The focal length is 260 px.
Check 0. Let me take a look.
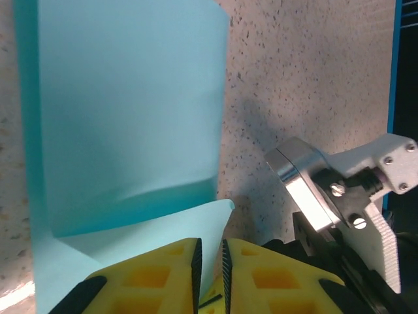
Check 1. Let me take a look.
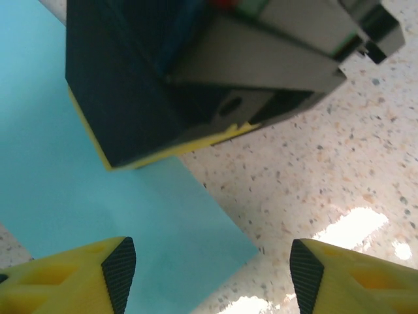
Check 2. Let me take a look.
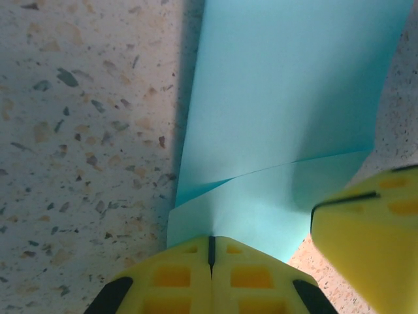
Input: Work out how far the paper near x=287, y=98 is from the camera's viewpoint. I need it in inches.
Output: 3.7 inches
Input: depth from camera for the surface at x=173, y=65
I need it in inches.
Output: 2.9 inches
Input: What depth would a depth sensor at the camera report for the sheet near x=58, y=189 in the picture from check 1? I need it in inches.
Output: 5.3 inches
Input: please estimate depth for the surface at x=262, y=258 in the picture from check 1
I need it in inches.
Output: 5.0 inches
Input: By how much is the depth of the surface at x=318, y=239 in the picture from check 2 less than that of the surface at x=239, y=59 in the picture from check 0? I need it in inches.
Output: 2.8 inches
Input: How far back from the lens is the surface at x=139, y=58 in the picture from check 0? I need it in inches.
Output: 4.6 inches
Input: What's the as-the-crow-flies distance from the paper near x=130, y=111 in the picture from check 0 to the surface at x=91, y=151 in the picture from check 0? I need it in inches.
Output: 1.0 inches
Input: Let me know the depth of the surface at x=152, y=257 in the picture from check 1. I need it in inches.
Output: 5.1 inches
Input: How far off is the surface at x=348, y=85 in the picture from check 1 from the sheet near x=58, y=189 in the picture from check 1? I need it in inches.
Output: 6.5 inches
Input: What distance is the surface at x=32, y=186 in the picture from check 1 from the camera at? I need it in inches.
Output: 5.4 inches
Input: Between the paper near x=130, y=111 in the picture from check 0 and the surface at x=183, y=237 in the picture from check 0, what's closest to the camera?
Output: the paper near x=130, y=111 in the picture from check 0
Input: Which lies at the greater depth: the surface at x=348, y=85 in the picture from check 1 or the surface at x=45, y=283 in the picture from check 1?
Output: the surface at x=348, y=85 in the picture from check 1
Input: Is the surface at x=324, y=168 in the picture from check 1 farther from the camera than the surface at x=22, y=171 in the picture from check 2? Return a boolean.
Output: true
